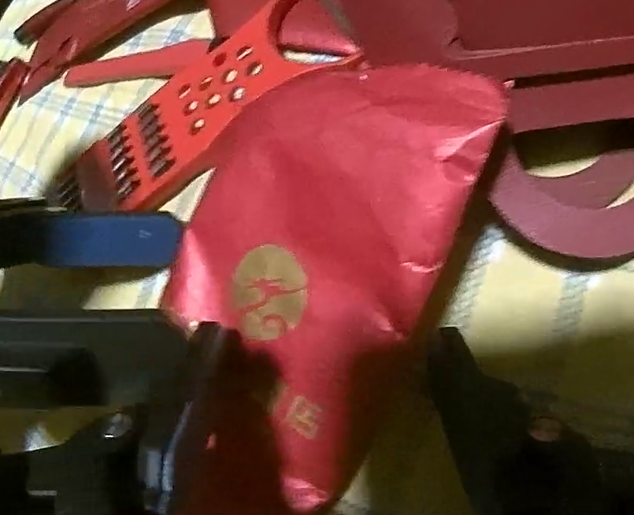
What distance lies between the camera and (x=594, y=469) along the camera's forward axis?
0.213ft

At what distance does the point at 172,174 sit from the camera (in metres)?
0.167

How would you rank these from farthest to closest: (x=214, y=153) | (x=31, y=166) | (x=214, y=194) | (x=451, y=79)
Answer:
1. (x=31, y=166)
2. (x=214, y=153)
3. (x=214, y=194)
4. (x=451, y=79)

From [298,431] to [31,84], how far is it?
26.6cm

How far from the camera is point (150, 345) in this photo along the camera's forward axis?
0.264 feet

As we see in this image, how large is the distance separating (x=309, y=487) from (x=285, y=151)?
0.084 m

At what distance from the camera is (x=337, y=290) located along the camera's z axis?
0.353 ft

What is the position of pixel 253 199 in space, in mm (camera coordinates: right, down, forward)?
(-16, -14, 119)

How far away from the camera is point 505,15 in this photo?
9.4cm

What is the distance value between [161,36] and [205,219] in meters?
0.133

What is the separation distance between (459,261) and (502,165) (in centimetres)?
3.1

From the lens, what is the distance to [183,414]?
83 millimetres

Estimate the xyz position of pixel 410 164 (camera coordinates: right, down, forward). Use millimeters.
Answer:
(20, -19, 100)

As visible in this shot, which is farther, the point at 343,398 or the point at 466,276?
the point at 466,276

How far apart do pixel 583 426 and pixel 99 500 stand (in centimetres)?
11.0

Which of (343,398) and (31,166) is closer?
(343,398)

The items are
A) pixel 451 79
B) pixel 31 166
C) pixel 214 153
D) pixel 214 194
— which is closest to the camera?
pixel 451 79

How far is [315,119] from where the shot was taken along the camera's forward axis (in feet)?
0.364

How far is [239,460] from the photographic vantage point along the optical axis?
0.114 metres

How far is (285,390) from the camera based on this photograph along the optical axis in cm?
11.2

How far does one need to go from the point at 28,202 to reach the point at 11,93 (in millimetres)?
167

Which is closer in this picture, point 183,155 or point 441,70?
point 441,70

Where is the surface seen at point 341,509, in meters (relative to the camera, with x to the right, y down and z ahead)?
(0.006, 0.071, 0.122)
